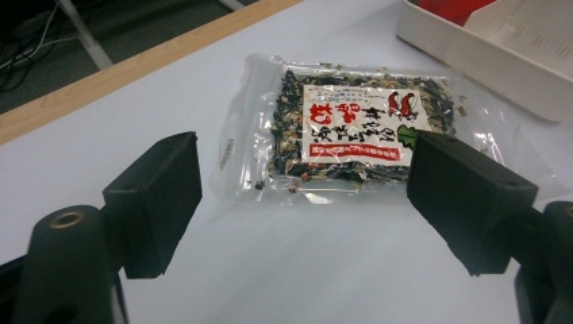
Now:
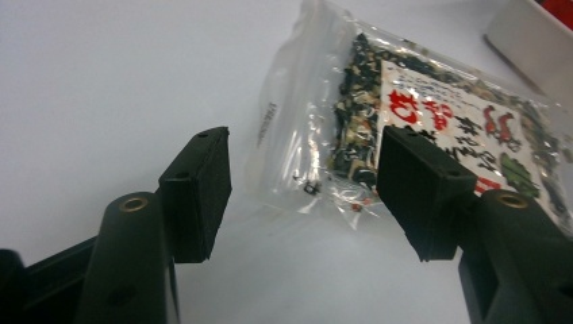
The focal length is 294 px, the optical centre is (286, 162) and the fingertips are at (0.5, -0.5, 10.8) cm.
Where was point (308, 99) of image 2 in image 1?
[253, 129]
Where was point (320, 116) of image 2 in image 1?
[262, 138]
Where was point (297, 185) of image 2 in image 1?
[250, 186]
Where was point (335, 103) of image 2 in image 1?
[271, 126]
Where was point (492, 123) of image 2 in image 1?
[395, 105]
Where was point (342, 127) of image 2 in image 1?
[277, 141]
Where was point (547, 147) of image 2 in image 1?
[443, 110]
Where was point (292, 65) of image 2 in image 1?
[241, 109]
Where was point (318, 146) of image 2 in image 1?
[262, 158]
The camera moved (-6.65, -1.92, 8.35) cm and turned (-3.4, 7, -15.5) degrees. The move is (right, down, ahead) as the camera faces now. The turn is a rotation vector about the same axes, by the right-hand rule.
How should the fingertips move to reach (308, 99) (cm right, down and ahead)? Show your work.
In image 1: (253, 129)
Lens distortion: small
Without the rotation = (253, 129) rotated by (3.4, -7, 15.5) degrees = (229, 98)
Shift in x = 229 - 308 = -79 px
Pixels from centre = 229 - 286 = -57 px
Depth = (focal length × move right - pixels from centre × move ahead) / shift = (294 × (-6.65) - (-57) × 8.35) / (-79) = (-1955.1 - (-475.95)) / (-79) = -1479.15 / (-79) = 18.7 cm
Right of the camera = (x - centre x) × depth / focal length = (308 - 286) × 18.7 / 294 = 1.4 cm
Down from the camera = (y - centre y) × depth / focal length = (99 - 162) × 18.7 / 294 = -4.0 cm
From the fingertips = (right, down, depth) - fingertips = (1.4, -4.0, 18.7) - (0.5, -0.5, 10.8) = (0.9, -3.5, 7.9) cm
Between the fingers? no
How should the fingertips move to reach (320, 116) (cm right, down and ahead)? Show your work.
In image 1: (262, 138)
Lens distortion: small
Without the rotation = (262, 138) rotated by (3.4, -7, 15.5) degrees = (235, 109)
Shift in x = 235 - 320 = -85 px
Pixels from centre = 235 - 286 = -51 px
Depth = (focal length × move right - pixels from centre × move ahead) / shift = (294 × (-6.65) - (-51) × 8.35) / (-85) = (-1955.1 - (-425.85)) / (-85) = -1529.25 / (-85) = 18.0 cm
Right of the camera = (x - centre x) × depth / focal length = (320 - 286) × 18.0 / 294 = 2.1 cm
Down from the camera = (y - centre y) × depth / focal length = (116 - 162) × 18.0 / 294 = -2.8 cm
From the fingertips = (right, down, depth) - fingertips = (2.1, -2.8, 18.0) - (0.5, -0.5, 10.8) = (1.6, -2.3, 7.2) cm
Between the fingers? no
